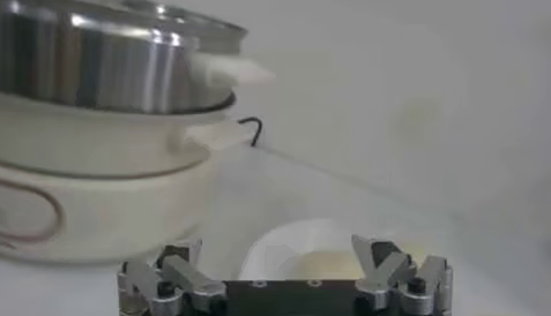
The spot at pixel (505, 15) is less than 98 centimetres from camera, true?
Answer:
Yes
i need the depth for the spot at pixel (39, 43)
Answer in centimeters. Just the number.
Answer:
21.8
dist the spot at pixel (67, 279) to the spot at pixel (239, 164)? Answer in centimeters. Just the number.
Answer:
35.1
